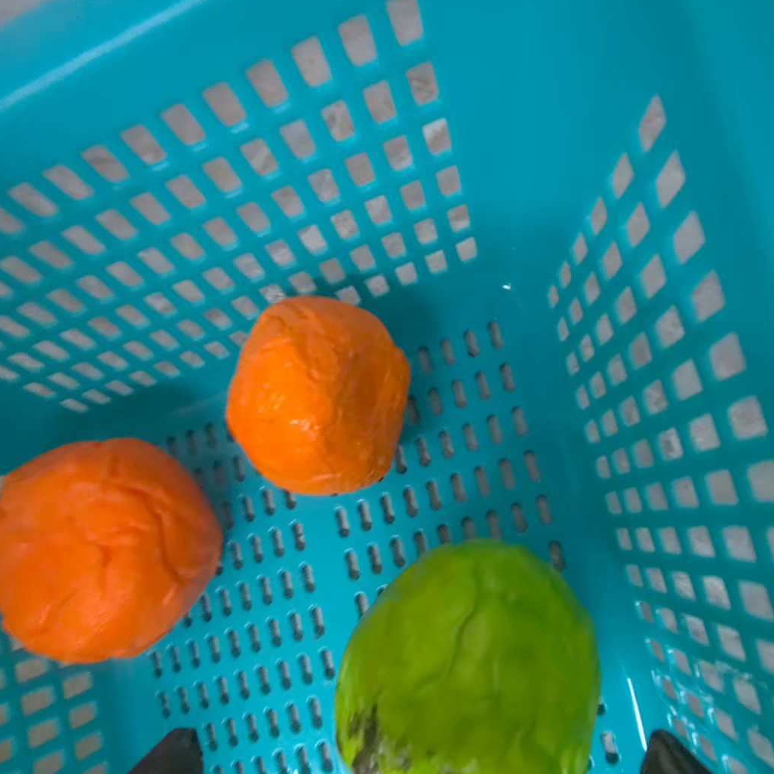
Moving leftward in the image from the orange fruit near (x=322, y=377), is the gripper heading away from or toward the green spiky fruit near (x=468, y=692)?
Away from
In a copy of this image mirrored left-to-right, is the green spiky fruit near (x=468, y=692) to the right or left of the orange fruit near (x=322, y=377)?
Left
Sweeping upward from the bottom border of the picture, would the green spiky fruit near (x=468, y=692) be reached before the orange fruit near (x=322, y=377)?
Yes
